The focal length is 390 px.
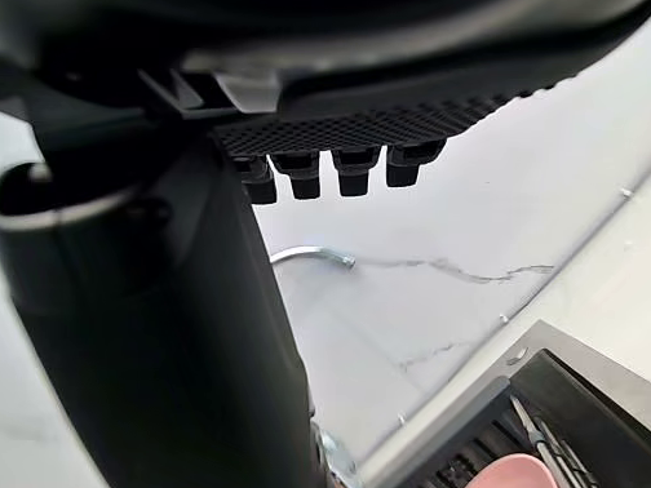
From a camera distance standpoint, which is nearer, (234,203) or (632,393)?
(234,203)

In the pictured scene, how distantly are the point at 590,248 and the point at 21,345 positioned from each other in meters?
0.783

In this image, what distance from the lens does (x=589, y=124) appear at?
1.613ft

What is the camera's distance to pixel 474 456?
37.1cm

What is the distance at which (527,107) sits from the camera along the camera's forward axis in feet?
1.671

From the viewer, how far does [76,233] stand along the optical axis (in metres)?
0.045

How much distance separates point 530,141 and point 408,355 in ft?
1.081

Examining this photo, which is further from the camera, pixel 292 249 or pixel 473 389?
pixel 292 249

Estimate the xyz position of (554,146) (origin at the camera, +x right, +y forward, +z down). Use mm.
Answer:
(294, 501, -125)

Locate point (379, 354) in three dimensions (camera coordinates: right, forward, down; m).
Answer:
(0.077, 0.554, 0.160)

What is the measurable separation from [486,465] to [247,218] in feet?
1.340

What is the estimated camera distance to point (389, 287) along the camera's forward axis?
21.69 inches

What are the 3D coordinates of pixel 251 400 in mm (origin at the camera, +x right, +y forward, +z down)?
(-12, 59, 24)

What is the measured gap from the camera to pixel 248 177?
12.0 centimetres

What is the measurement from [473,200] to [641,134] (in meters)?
0.209

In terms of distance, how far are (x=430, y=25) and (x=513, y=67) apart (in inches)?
0.60

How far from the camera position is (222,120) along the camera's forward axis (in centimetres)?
6.5

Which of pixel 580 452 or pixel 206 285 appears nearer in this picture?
pixel 206 285

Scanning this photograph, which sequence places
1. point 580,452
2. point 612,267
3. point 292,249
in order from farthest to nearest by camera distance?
1. point 292,249
2. point 612,267
3. point 580,452

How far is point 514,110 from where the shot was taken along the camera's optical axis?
1.682 feet

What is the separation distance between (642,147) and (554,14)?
56.6 cm

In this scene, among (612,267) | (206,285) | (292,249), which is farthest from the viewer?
(292,249)

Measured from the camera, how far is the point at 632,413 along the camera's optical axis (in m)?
0.215
